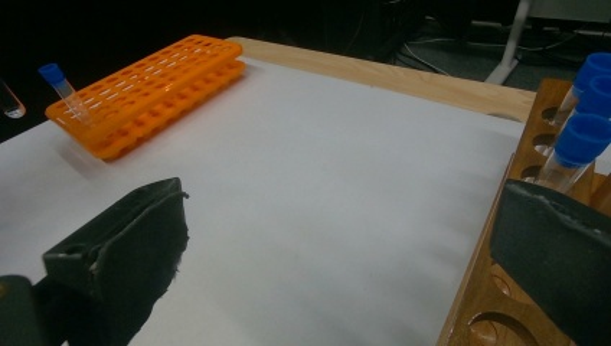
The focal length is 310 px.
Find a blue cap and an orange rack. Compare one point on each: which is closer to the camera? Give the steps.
Blue cap: at (584, 139), depth ≈ 12.4 cm
Orange rack: at (143, 97), depth ≈ 37.8 cm
Compare the depths: 12.4 < 37.8
Closer to the camera: blue cap
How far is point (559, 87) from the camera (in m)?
0.207
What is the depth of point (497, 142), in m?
0.300
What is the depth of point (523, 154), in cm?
17.2
